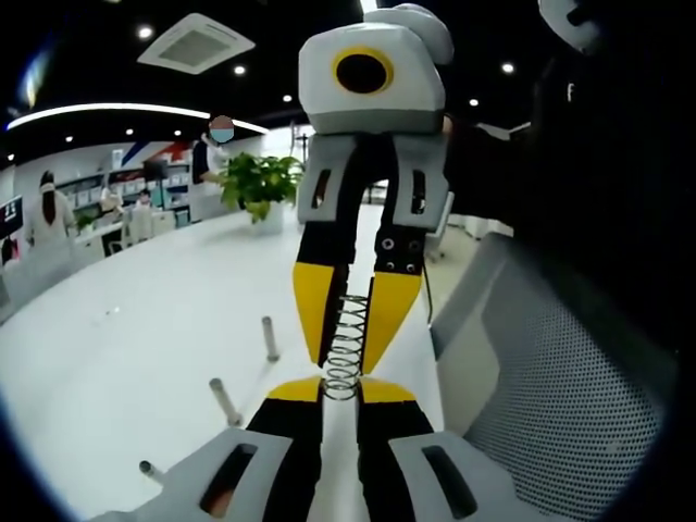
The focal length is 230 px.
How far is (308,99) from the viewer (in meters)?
0.098

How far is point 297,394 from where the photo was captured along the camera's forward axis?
84 mm

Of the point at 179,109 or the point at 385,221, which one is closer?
the point at 385,221

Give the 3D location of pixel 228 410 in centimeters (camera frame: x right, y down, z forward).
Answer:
(-10.0, 12.1, 15.0)

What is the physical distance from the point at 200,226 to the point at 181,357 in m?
1.145

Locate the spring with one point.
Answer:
(348,332)

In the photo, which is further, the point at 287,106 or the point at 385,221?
the point at 287,106

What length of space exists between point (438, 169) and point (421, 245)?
44mm

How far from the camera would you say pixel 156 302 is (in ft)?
1.113

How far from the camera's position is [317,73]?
82 mm

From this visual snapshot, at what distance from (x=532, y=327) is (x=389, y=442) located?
189 millimetres

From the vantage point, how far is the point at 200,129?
12.481 ft

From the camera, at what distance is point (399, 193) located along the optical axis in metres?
0.107

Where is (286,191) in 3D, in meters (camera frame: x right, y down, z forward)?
(-0.219, -0.284, 0.800)

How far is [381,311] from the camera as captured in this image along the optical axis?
95mm

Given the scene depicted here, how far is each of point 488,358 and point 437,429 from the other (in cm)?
9.2

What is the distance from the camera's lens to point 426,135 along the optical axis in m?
0.110

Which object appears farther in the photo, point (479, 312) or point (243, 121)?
point (243, 121)
